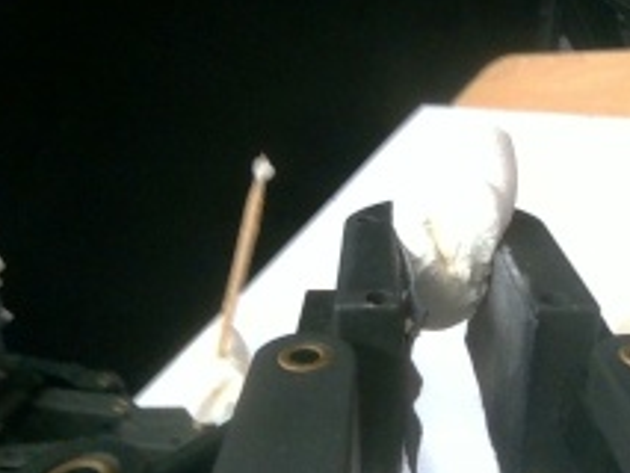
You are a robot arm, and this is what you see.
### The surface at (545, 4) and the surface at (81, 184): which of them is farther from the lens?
The surface at (545, 4) is the farther one.

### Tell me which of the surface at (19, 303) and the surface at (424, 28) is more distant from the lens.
That would be the surface at (424, 28).

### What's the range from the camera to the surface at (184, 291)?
The camera is 47.1 in from the surface at (184, 291).

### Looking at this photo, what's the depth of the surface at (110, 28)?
Looks like 41.0 in.

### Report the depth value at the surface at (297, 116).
I'd estimate 47.1 in.

